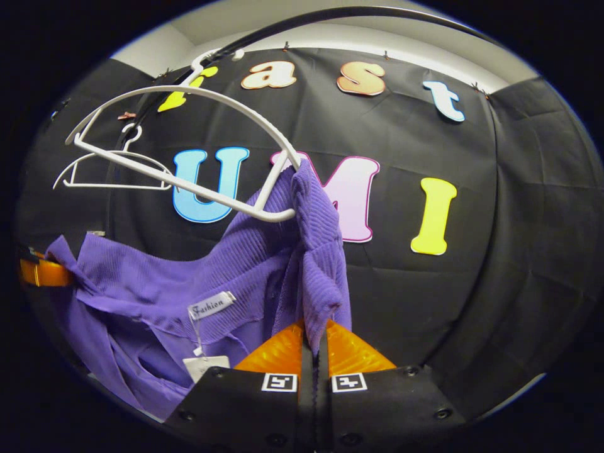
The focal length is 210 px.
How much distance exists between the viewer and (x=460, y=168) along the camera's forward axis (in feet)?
1.845

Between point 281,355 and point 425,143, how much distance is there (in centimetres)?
78.4

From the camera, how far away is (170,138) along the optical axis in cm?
61.9

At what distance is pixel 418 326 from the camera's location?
61.8 cm

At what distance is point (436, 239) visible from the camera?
1.936 ft

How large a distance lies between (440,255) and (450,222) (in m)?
0.144

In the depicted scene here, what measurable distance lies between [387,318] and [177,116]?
48.89 inches

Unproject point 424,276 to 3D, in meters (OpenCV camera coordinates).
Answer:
(0.434, 0.201, 0.601)

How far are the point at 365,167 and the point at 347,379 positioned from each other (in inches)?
24.68

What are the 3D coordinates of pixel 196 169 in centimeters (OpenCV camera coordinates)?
(-37.7, -23.1, 62.3)

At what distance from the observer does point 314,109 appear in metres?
0.593

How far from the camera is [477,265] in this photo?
1.922ft

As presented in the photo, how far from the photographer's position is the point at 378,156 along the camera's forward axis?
23.12 inches

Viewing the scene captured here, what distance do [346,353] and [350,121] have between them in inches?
28.05

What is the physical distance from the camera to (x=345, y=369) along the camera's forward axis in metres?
0.073

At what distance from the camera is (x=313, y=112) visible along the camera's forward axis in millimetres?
594

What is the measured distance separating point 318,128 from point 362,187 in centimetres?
27.1

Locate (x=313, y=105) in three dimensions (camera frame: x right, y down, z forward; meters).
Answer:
(0.034, -0.486, 0.591)
